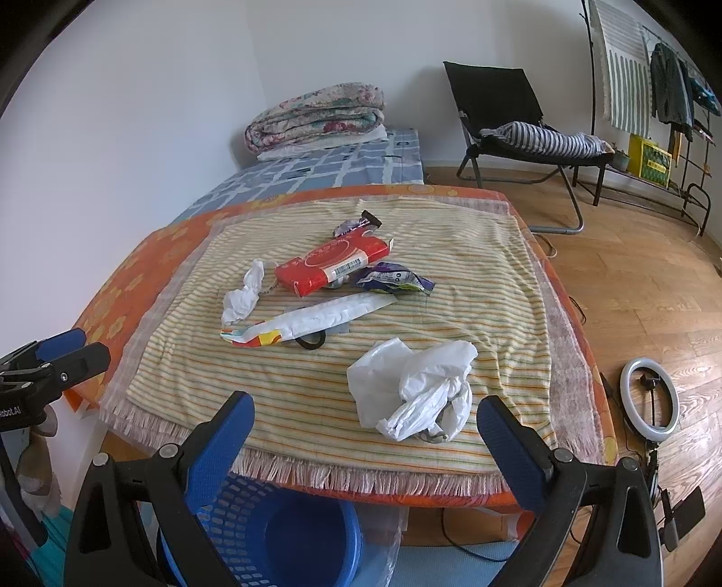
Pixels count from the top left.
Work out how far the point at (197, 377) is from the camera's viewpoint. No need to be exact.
About 11 in

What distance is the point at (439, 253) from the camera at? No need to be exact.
About 15 in

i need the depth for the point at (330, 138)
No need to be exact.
About 47 in

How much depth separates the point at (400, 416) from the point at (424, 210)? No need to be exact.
About 12 in

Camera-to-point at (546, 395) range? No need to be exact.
About 9 in

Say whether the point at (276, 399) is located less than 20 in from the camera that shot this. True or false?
True

